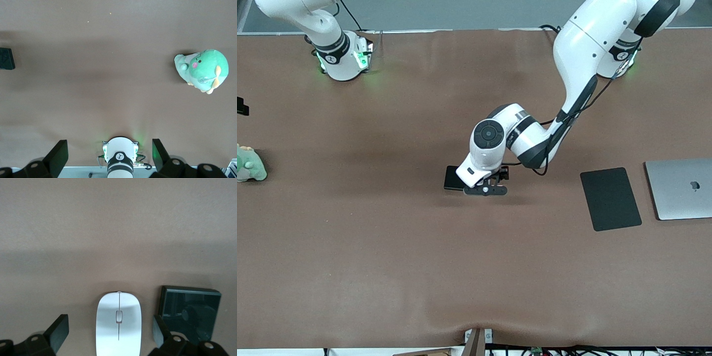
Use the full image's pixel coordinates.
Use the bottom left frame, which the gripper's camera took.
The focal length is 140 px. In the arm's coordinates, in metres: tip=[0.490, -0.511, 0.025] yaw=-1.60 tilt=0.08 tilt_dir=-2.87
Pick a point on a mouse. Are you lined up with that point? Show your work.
Mouse: pixel (118, 324)
Going straight down, the gripper lands at: (110, 321)
Offset right in the picture ≈ 0.009 m
Offset up in the picture ≈ -0.004 m
Picture right, in the arm's axes = (cos(yaw), sin(yaw)) = (cos(-1.60), sin(-1.60)) = (-0.029, -1.000)
Picture up, in the arm's axes = (-sin(yaw), cos(yaw)) = (1.000, -0.029)
Move = offset right × picture right + offset up × picture up = 0.009 × (-0.029, -1.000) + (-0.004) × (1.000, -0.029) = (-0.004, -0.009) m
Goal = tip + move = (0.490, -0.511) + (-0.004, -0.009) = (0.486, -0.520) m
Distance to move = √((-0.004)² + (-0.009)²) = 0.010 m
Lined up (within 0.02 m)? 0.010 < 0.02, so yes
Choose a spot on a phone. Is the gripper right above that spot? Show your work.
Phone: pixel (190, 314)
Going straight down, the gripper lands at: (110, 321)
Offset right in the picture ≈ 0.099 m
Offset up in the picture ≈ 0.000 m
Picture right, in the arm's axes = (cos(yaw), sin(yaw)) = (cos(-1.60), sin(-1.60)) = (-0.029, -1.000)
Picture up, in the arm's axes = (-sin(yaw), cos(yaw)) = (1.000, -0.029)
Move = offset right × picture right + offset up × picture up = 0.099 × (-0.029, -1.000) + 0.000 × (1.000, -0.029) = (-0.003, -0.099) m
Goal = tip + move = (0.490, -0.511) + (-0.003, -0.099) = (0.487, -0.610) m
Distance to move = √((-0.003)² + (-0.099)²) = 0.099 m
Lined up (within 0.02 m)? 0.099 ≥ 0.02, so no
